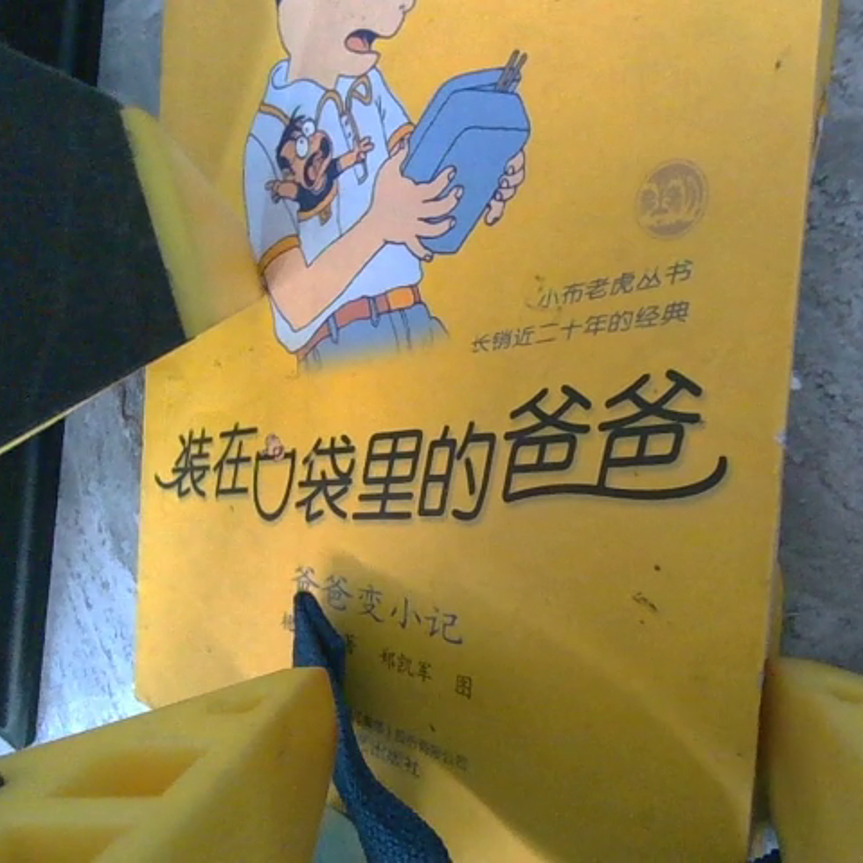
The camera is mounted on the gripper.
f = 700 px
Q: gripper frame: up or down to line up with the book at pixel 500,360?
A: up
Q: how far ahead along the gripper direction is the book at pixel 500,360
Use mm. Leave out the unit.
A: 29
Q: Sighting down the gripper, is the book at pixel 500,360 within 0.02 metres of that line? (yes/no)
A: No.
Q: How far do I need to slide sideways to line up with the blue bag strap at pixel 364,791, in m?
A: left: 0.025
